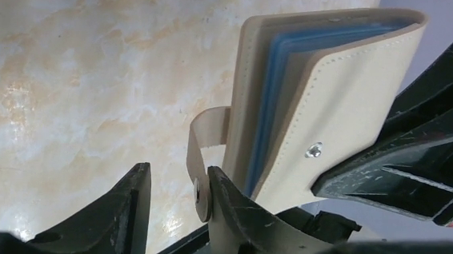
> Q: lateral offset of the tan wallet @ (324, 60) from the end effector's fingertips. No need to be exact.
right by 5 cm
